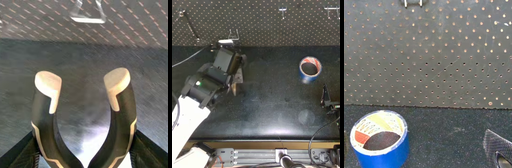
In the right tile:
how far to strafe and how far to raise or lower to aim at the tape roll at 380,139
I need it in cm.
6.8 centimeters to the left and 14.8 centimeters down.
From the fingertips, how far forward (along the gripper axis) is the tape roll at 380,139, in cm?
Estimated 12.7 centimeters.
